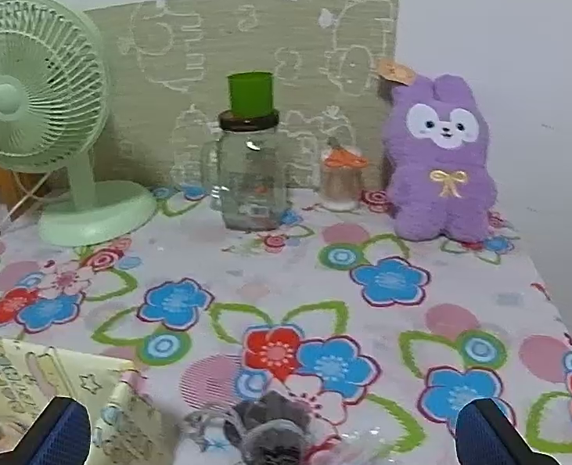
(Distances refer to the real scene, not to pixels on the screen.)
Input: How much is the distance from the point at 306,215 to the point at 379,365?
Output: approximately 0.280 metres
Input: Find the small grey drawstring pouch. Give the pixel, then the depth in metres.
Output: 272,435, 0.280 metres
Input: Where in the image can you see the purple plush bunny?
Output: 444,161
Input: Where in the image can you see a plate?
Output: not found
